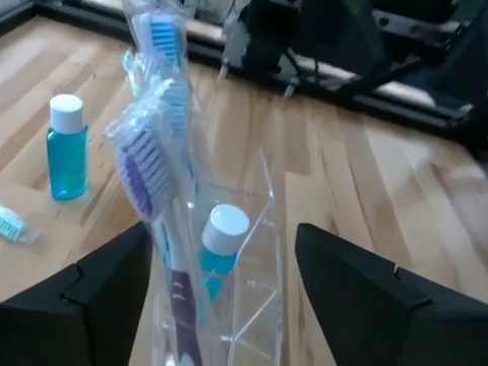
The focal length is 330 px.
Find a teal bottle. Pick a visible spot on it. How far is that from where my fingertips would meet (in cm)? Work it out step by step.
Where the fingertips would meet: pixel (226, 243), depth ≈ 11.0 cm
Teal bottle: pixel (68, 128), depth ≈ 23.7 cm
Ahead = object depth - fingertip depth = 23.7 - 11.0 = 12.7 cm
Right of the fingertips ≈ -10.2 cm
Down from the fingertips ≈ -6.0 cm
Distance = √(ahead² + right² + down²) = √(12.7² + (-10.2)² + (-6.0)²) = 17.4 cm
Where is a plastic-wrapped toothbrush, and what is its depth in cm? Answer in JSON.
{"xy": [1, 219], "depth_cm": 24.4}
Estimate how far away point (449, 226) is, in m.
0.381
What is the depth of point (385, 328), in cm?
6.4
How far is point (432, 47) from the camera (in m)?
0.216
